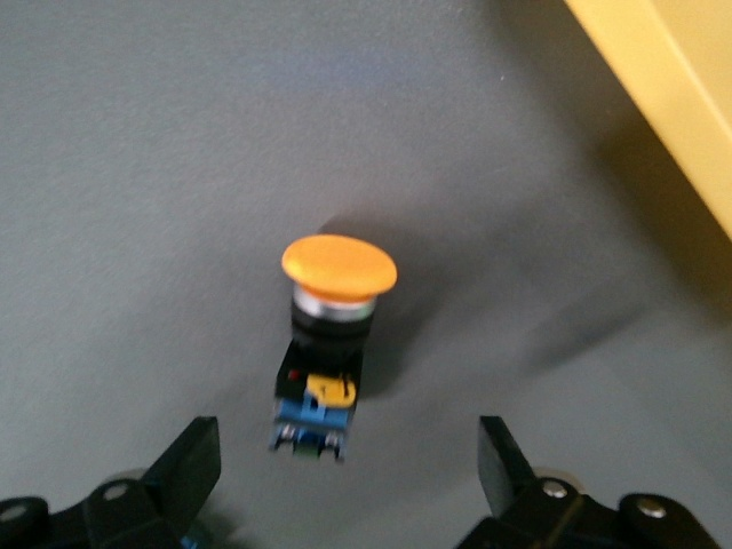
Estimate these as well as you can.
Pixel (4, 219) or pixel (650, 23): which one is nearer the camera? Use a full sentence.
Comparing how far pixel (4, 219) and pixel (650, 23) are from the camera, the nearer is pixel (650, 23).
Which one is more distant from the lens: pixel (356, 270) or pixel (663, 507)? Use a full sentence.
Seen from the camera, of pixel (356, 270) and pixel (663, 507) the further one is pixel (356, 270).
If you measured straight from pixel (663, 507) to pixel (661, 65) with a ruler, what would you get (m)? Roughly is fine. Use a full sentence.
The Euclidean distance from pixel (663, 507) to pixel (661, 65) measures 0.10 m.
Does pixel (661, 65) appear deeper in the image than pixel (198, 71)? True or false?
false
How far is pixel (112, 522) from where the picture was taken (m)? Roughly is fine. Use a full sentence.
Looking through the camera, pixel (112, 522) is about 0.09 m away.
What's the distance between pixel (112, 522) and pixel (650, 23) (m)? Roughly is fine. Use a full sentence.
Between pixel (112, 522) and pixel (650, 23), the distance is 0.17 m.
